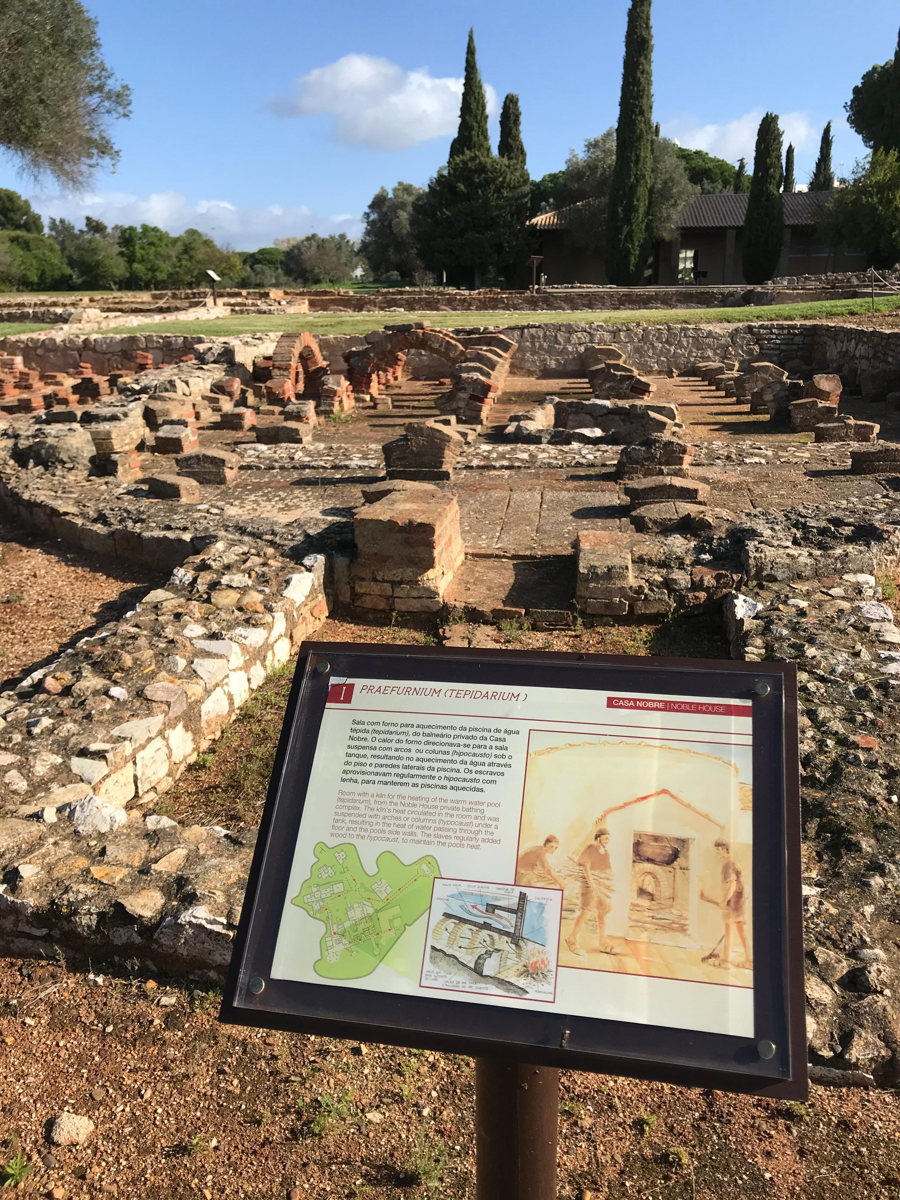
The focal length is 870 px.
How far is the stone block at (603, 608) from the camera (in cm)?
646.9
